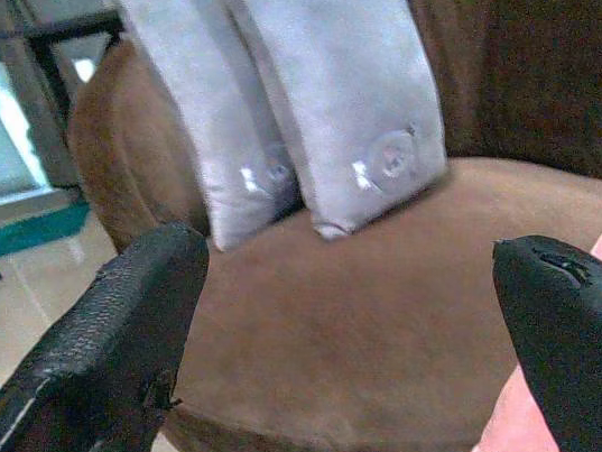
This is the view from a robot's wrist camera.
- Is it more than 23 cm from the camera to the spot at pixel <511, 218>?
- Yes
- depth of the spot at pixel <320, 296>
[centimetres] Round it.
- Estimated at 47 cm.
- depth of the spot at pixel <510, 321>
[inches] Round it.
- Roughly 4 in from the viewpoint.
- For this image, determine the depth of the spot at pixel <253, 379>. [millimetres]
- 428 mm from the camera.
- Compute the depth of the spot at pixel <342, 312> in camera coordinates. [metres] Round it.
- Close to 0.45 m.
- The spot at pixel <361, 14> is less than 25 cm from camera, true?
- No
